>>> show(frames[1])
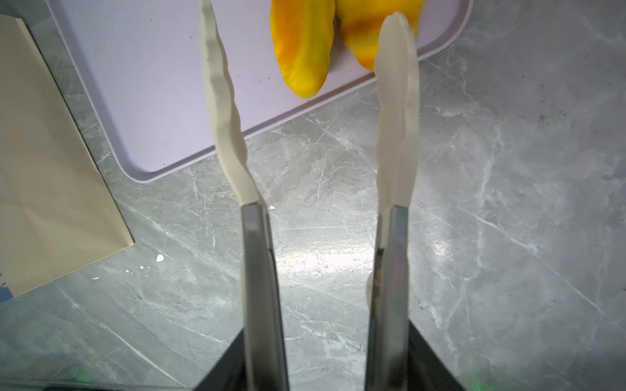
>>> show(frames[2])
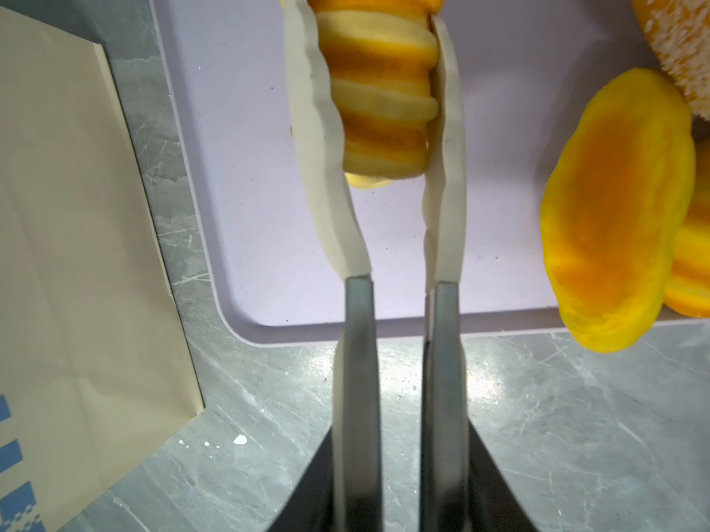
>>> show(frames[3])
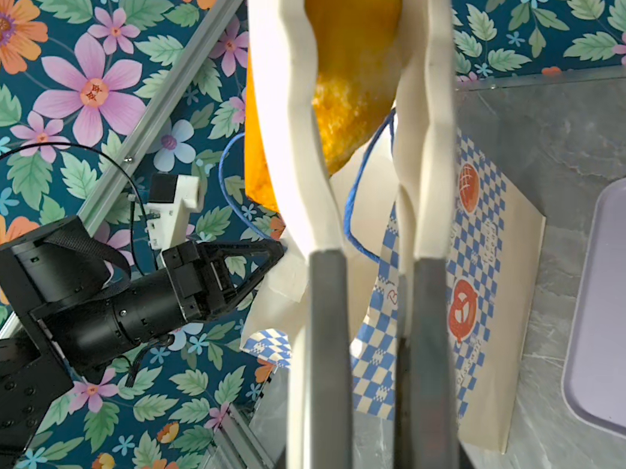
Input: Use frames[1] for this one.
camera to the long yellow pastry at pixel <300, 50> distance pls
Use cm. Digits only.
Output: 14.9
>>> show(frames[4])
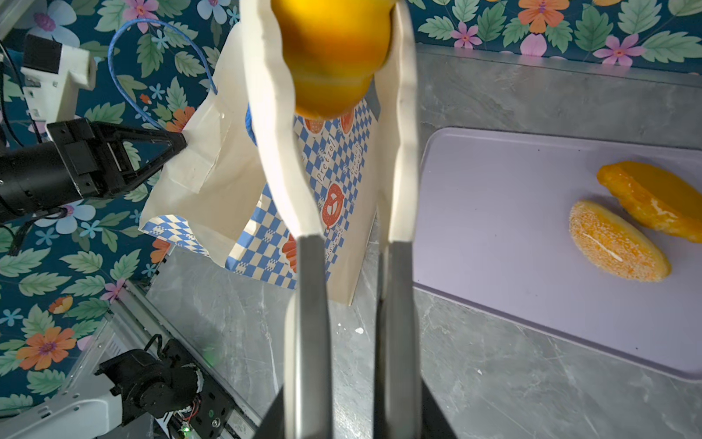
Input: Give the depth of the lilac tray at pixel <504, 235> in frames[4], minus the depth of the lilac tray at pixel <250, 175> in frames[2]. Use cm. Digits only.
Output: 21.1
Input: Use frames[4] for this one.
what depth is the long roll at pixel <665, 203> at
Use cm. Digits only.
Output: 33.4
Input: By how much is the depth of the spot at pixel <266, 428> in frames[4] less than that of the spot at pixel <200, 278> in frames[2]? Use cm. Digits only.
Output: 19.5
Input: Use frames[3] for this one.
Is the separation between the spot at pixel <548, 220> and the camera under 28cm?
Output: No.
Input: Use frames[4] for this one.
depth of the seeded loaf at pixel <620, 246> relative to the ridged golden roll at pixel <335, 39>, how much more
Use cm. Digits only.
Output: 24.4
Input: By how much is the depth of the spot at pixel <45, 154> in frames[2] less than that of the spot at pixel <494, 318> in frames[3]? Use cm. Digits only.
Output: 19.4
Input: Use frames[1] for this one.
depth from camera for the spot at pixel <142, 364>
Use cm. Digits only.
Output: 33.0
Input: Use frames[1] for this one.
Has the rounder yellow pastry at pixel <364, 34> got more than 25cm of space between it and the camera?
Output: No.
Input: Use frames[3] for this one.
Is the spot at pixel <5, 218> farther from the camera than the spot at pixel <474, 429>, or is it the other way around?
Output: spot at pixel <5, 218>
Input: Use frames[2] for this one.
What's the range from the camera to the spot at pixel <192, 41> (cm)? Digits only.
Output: 22.1
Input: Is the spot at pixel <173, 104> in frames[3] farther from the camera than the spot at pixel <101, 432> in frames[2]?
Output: Yes.
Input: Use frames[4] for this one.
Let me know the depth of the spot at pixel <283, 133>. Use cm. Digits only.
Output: 7.5
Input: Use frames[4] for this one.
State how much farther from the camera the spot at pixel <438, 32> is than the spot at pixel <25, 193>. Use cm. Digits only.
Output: 33.1
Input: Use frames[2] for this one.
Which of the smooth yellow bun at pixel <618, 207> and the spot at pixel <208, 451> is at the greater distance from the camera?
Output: spot at pixel <208, 451>
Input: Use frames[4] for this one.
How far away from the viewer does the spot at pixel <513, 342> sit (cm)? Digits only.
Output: 39.2
